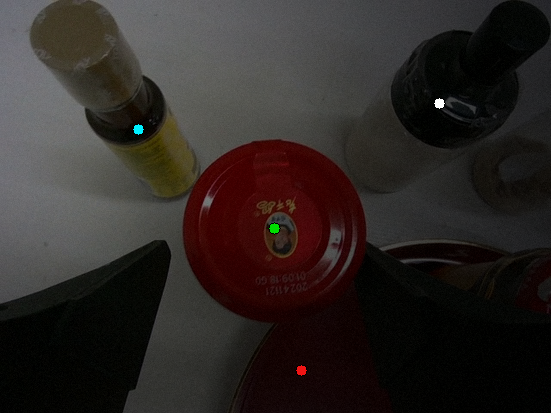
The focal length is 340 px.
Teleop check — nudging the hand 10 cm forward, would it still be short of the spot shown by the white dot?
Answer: Nope
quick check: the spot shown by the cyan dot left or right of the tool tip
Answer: Left
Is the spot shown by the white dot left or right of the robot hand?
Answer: Right
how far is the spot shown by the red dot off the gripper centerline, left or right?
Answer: Right by 2.7 cm
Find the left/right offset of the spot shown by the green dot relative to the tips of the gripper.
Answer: Right by 0.7 cm
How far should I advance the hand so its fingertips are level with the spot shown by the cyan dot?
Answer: Approx. 4.2 cm
